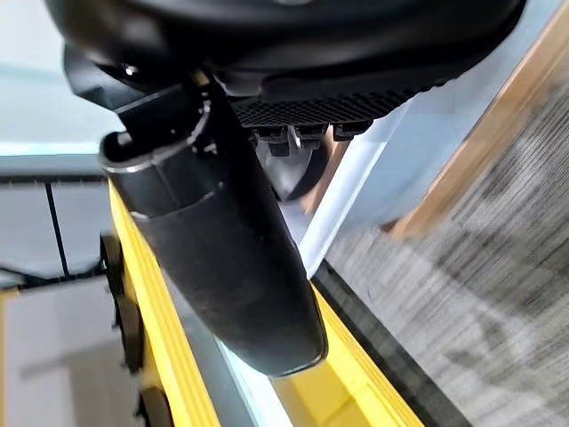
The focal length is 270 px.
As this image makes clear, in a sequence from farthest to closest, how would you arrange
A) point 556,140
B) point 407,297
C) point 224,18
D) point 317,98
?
point 407,297, point 556,140, point 317,98, point 224,18

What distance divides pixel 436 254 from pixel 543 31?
1.567 feet

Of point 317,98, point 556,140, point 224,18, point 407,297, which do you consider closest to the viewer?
point 224,18

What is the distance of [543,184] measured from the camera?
509 millimetres

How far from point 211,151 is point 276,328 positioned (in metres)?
0.06

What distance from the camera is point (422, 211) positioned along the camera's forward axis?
20.89 inches

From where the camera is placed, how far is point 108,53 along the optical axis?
0.05m

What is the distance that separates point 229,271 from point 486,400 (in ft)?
2.72

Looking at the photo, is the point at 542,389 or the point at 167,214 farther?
the point at 542,389

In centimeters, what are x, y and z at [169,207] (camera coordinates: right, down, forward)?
(-2.6, -0.3, 6.1)

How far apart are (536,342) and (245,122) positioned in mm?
737

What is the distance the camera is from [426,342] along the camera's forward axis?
0.72 m

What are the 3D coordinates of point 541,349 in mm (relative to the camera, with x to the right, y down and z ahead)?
(511, 257, 528)

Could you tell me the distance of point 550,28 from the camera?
32.7cm

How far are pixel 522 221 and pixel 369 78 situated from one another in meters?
0.66

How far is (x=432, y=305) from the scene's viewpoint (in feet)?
2.28

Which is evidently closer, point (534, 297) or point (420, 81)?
point (420, 81)

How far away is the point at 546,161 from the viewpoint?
0.50 meters

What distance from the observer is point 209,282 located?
0.07m

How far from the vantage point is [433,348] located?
70.4 cm

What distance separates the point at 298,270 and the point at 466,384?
808 millimetres

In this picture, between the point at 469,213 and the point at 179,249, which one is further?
the point at 469,213

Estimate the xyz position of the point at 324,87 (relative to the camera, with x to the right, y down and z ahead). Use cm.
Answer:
(0.9, -3.0, 6.3)
